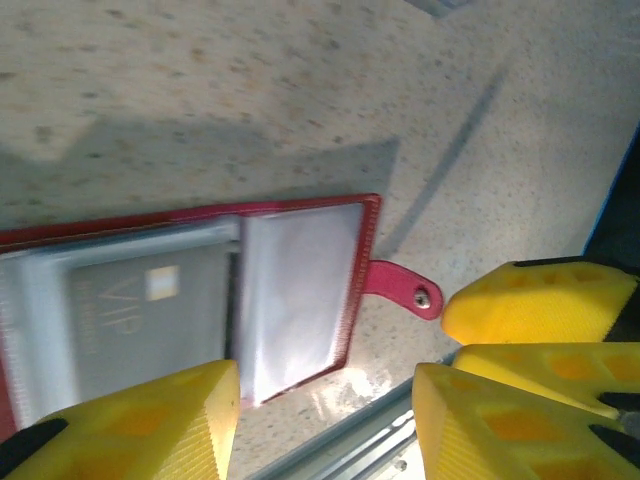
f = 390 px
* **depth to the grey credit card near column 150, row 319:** 0.123 metres
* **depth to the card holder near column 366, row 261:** 0.199 metres
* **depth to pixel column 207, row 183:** 0.133 metres
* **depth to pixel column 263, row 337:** 0.168 metres
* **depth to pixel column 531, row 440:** 0.060 metres
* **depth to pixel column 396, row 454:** 0.366 metres
